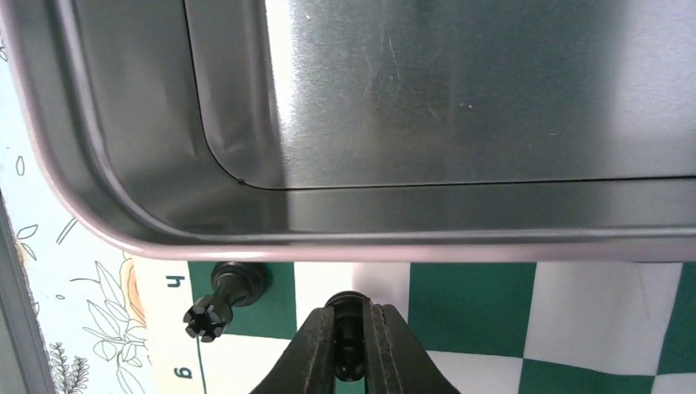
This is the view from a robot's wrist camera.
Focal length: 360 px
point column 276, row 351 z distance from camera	12.3 centimeters
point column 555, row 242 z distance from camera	5.7 centimeters
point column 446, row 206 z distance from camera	8.8 centimeters
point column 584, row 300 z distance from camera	10.4 centimeters
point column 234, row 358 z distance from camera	12.6 centimeters
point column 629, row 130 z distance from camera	9.1 centimeters
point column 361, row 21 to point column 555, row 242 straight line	7.0 centimeters
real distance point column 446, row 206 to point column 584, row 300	5.6 centimeters
